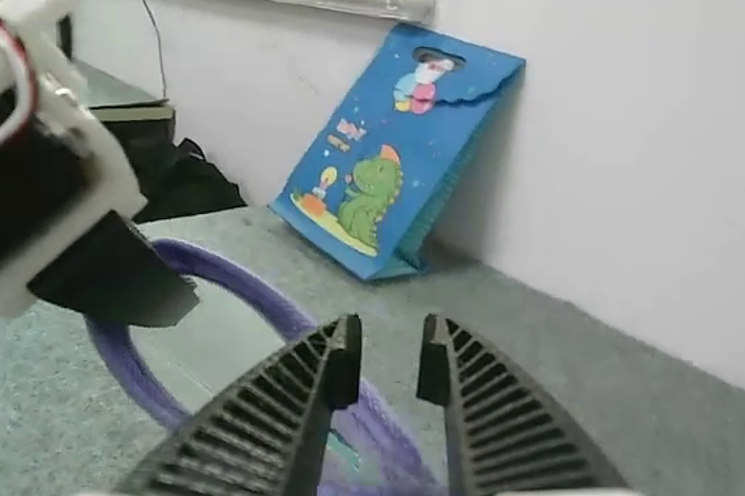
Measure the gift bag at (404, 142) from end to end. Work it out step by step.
Real size ≈ 26.0 cm
Edges: (331, 257), (468, 43)
Size in pixels = √((468 − 331)² + (257 − 43)²) = 254 px
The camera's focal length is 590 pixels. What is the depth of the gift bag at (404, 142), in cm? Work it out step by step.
Distance from the camera = focal length × real size ÷ size in pixels = 590 × 26.0 ÷ 254 = 60.4 cm
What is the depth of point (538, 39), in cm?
55.2
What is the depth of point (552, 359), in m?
0.48
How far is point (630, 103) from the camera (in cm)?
49.6
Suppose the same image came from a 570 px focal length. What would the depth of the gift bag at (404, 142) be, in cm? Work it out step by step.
Distance from the camera = focal length × real size ÷ size in pixels = 570 × 26.0 ÷ 254 = 58.3 cm
